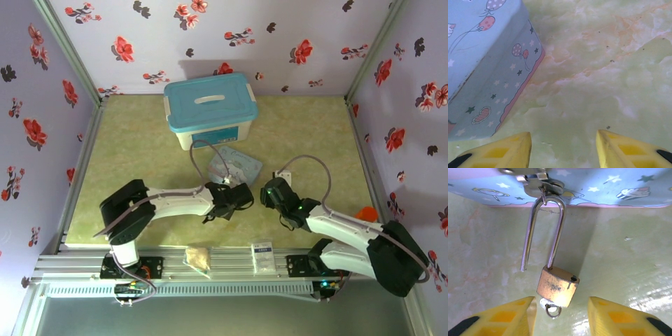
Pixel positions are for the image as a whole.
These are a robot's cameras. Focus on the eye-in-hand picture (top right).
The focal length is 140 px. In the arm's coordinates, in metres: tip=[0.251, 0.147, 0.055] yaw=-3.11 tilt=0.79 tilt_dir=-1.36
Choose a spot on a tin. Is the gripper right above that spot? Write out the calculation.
Tin: at (483, 52)
Going straight down, the gripper lands at: (571, 135)
Offset right in the image ~ -0.048 m
Offset up in the image ~ 0.056 m
Image right, in the arm's axes = (cos(yaw), sin(yaw)) = (cos(-3.11), sin(-3.11)) = (-1.000, -0.032)
Image up, in the arm's axes = (-sin(yaw), cos(yaw)) = (0.032, -1.000)
Move = offset right * image right + offset up * image up = -0.048 * (-1.000, -0.032) + 0.056 * (0.032, -1.000) = (0.050, -0.054) m
Goal = tip + move = (0.251, 0.147) + (0.050, -0.054) = (0.301, 0.093) m
Length of the move = sqrt(0.050**2 + (-0.054)**2) = 0.074 m
Lined up (within 0.02 m)? 0.074 >= 0.02, so no
